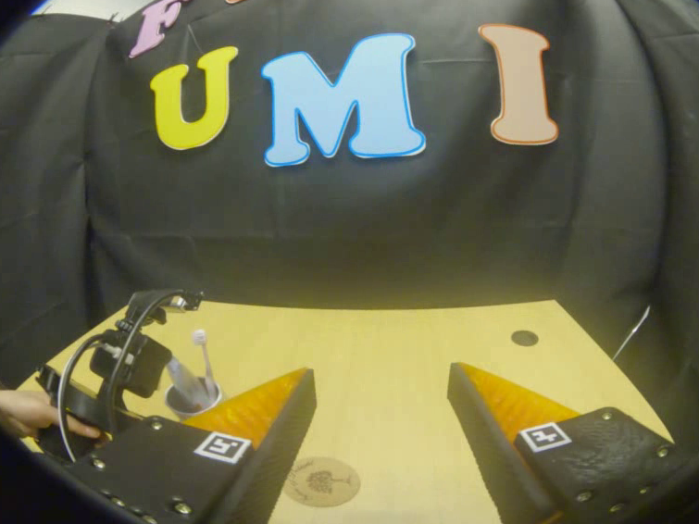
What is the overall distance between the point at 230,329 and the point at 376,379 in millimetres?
359

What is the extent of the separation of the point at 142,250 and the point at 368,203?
0.803 metres

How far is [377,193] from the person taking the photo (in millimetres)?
589

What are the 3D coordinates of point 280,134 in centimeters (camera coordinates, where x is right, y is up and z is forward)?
(-16.6, 32.9, 61.6)

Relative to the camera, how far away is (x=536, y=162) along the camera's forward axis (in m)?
0.469

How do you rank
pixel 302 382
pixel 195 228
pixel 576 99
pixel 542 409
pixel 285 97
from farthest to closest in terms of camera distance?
1. pixel 195 228
2. pixel 285 97
3. pixel 576 99
4. pixel 302 382
5. pixel 542 409

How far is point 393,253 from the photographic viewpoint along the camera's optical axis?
24.80 inches

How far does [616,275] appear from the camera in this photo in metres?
0.450

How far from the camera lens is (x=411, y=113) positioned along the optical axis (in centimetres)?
50.1

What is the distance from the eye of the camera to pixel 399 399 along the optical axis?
1.229 feet

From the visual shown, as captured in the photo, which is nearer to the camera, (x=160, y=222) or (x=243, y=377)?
(x=243, y=377)

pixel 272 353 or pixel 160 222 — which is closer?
pixel 272 353

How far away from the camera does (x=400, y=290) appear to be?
0.658 metres

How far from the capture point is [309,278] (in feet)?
2.332

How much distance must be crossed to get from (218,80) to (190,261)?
1.953 feet

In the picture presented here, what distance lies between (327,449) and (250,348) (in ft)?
0.982

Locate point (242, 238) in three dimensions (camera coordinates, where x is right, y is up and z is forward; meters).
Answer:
(-0.278, 0.066, 0.730)

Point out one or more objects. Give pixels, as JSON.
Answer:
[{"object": "cup", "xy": [190, 401]}, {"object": "coaster", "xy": [323, 481]}, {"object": "toothbrush", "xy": [200, 338]}]
